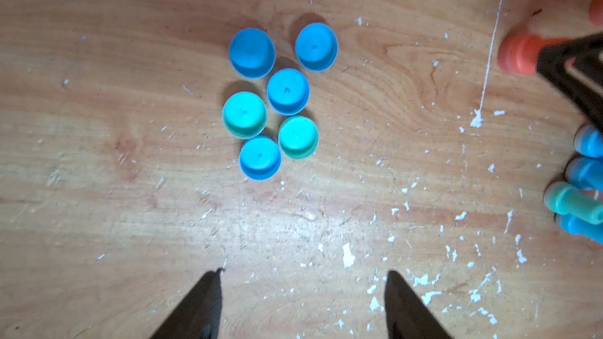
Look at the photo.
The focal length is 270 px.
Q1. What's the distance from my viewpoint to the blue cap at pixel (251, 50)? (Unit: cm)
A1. about 15.7 centimetres

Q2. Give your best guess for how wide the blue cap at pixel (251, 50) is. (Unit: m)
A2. about 0.026 metres

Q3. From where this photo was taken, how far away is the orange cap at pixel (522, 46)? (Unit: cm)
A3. about 18.9 centimetres

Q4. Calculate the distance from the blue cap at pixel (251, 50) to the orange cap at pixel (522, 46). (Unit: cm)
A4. about 18.7 centimetres

